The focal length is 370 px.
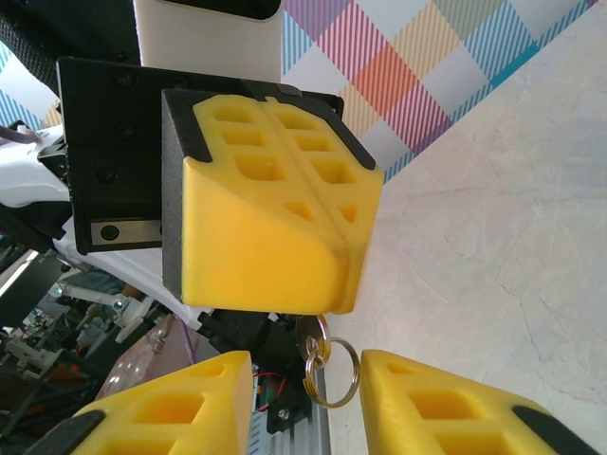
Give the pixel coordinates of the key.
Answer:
[311,329]

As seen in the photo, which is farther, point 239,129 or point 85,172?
point 85,172

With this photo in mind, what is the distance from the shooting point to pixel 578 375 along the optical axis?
0.26 m

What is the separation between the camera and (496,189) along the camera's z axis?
1.446 feet

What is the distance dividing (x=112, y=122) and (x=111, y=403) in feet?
0.26

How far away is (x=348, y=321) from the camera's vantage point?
1.613 ft

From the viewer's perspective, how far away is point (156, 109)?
0.12 metres

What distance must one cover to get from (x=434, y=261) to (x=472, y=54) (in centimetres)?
40.5

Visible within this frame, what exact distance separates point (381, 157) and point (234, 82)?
0.62 meters

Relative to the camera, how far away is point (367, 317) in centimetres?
46.9

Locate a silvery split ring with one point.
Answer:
[334,374]

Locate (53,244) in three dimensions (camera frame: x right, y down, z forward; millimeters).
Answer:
(-278, 17, 419)

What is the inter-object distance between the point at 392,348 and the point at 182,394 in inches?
14.44

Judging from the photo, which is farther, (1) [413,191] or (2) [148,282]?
(1) [413,191]

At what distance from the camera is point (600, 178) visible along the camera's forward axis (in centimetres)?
34.5

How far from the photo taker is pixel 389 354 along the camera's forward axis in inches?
3.34

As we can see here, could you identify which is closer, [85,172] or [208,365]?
[208,365]

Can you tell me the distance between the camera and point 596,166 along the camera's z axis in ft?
1.17

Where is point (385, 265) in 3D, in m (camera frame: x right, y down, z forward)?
(0.118, 0.051, 0.509)
